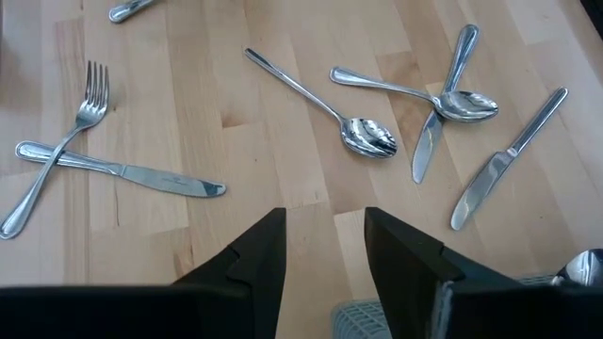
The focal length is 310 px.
In the direction the gripper is pointing, how far off is the slim shiny utensil at pixel [92, 108]? Give it in millimetres. A rough figure will do.
~227 millimeters.
Calculate the tool-frame translation, excluding approach, that aligns the gripper with the slim shiny utensil at pixel [92, 108]. Give it in millimetres. A rough figure will do.
Left by 231 millimeters; up by 0 millimeters.
How distant is the spoon at pixel [369, 140] from the gripper fingertips? Give it in millimetres. A rough figure will do.
~210 millimeters.
Left of the end effector or right of it, where's the knife at pixel [484, 182]?
Right.
What forward distance along the approach axis separates the fingertips from the knife at pixel [484, 182]? Give it in millimetres. A rough figure will do.
~197 millimeters.
